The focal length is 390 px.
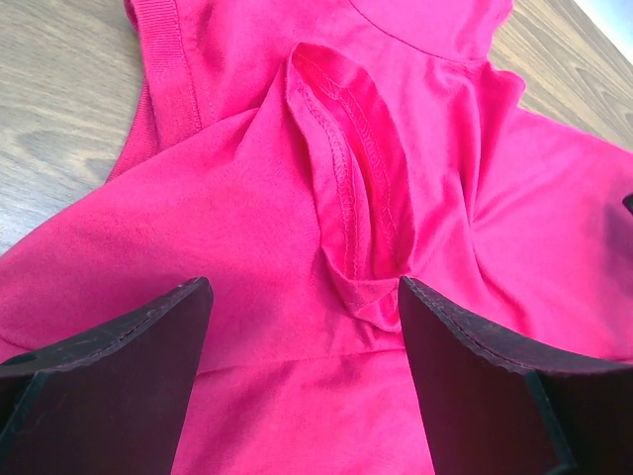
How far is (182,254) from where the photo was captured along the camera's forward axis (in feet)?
0.537

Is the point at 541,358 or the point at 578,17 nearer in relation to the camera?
the point at 541,358

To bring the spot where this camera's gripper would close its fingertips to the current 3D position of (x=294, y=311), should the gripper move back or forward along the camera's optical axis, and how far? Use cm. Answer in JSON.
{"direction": "forward", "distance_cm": 4.0}

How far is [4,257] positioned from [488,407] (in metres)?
0.159

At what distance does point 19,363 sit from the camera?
0.071 m

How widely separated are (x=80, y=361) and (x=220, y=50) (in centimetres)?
15.3

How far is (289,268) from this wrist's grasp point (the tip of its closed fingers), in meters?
0.040

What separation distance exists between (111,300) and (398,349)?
148 millimetres

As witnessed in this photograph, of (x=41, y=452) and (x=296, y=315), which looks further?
(x=296, y=315)

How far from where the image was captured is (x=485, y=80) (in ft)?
0.884

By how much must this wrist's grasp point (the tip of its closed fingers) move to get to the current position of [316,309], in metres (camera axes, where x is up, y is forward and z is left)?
(-0.017, 0.048, -0.004)

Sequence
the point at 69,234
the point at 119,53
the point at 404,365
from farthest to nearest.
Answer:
the point at 404,365 → the point at 119,53 → the point at 69,234

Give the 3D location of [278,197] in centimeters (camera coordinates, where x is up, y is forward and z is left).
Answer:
(2.2, 18.8, 2.0)

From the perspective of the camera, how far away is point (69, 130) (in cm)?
15.4

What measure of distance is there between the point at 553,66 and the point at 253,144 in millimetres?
295

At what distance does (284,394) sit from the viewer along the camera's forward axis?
18.4cm

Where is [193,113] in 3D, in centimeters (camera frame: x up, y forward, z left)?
(5.9, 17.5, 5.7)

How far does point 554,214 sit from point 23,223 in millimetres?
343

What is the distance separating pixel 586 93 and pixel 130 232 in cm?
40.3

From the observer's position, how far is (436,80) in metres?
0.253

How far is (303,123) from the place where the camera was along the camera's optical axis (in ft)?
0.636

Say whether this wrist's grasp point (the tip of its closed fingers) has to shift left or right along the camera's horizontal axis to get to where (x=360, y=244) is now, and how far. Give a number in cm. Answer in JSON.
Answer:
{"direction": "right", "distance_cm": 2.8}

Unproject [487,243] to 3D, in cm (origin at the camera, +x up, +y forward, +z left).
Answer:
(-0.1, 26.3, -11.5)

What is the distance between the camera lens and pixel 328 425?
7.58 inches

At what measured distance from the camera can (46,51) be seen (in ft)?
0.499

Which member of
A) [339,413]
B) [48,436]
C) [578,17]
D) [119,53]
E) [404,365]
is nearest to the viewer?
[48,436]

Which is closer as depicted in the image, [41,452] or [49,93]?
[41,452]
